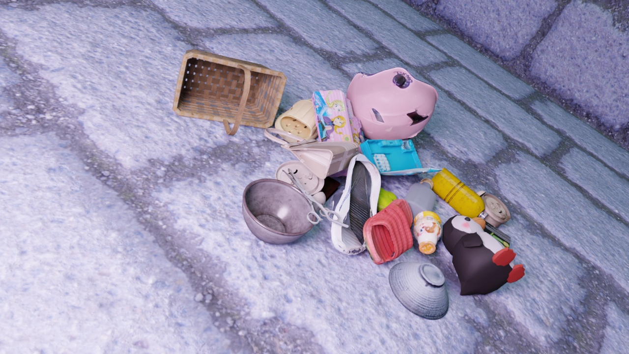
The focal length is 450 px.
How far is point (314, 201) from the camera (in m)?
0.872
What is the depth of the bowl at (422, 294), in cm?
90.0
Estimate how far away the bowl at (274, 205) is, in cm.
85.6
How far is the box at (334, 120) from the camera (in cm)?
113.8
